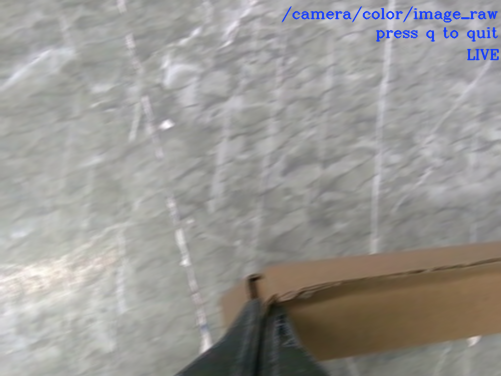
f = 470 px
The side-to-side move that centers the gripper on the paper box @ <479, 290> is 7 centimeters right.
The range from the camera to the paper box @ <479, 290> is 16 centimeters.
